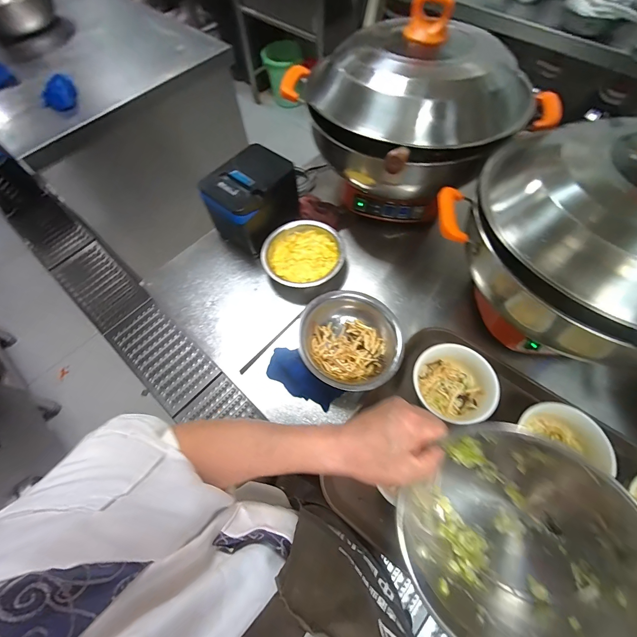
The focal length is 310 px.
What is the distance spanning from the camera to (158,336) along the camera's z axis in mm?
1592

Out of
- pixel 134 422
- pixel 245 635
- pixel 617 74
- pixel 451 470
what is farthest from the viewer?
pixel 617 74

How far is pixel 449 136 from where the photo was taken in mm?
561

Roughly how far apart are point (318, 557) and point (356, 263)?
1.862 feet

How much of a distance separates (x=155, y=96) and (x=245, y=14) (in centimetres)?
155.0

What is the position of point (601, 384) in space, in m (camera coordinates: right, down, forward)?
(0.661, 0.154, 0.716)

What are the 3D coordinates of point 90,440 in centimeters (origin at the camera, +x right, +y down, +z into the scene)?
(-19.4, 10.4, 26.1)

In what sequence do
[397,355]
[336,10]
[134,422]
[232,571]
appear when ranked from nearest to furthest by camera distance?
[232,571]
[134,422]
[397,355]
[336,10]

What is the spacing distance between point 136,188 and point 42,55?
53.9cm

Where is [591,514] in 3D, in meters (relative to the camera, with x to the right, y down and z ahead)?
(0.253, 0.183, 0.281)

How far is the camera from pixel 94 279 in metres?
1.833

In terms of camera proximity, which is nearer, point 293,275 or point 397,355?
point 397,355

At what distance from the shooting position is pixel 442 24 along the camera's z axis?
0.509 meters

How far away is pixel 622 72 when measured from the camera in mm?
1222

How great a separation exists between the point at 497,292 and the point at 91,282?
2.091 metres

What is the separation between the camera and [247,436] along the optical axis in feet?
0.963

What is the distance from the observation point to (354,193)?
0.715 metres

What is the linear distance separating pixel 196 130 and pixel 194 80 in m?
0.216

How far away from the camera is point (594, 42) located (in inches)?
47.55

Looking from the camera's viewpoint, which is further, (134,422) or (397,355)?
(397,355)

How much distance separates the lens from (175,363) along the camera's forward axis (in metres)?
1.520

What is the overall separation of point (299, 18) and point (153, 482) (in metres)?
2.532

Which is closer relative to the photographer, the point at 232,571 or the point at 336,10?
the point at 232,571
